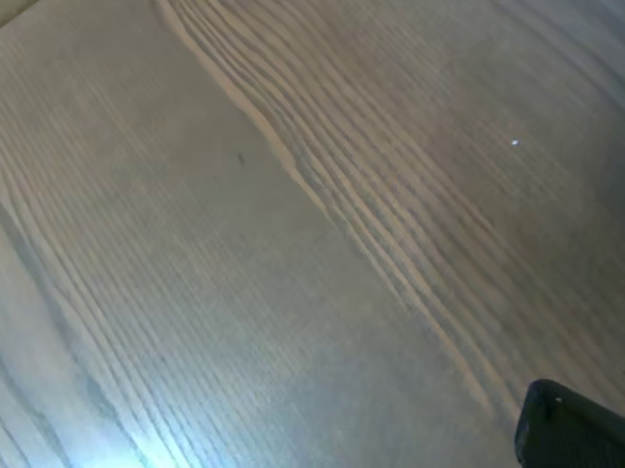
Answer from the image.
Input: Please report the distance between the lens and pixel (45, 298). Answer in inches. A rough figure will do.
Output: 15 inches
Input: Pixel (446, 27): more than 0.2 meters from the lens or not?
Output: Yes
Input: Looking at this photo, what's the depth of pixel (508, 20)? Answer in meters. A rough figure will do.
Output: 0.43 meters
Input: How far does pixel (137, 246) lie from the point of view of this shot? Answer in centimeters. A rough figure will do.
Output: 40 centimeters
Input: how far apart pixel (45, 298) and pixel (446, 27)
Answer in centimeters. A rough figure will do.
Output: 35 centimeters
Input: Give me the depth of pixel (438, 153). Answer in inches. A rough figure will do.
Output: 16 inches
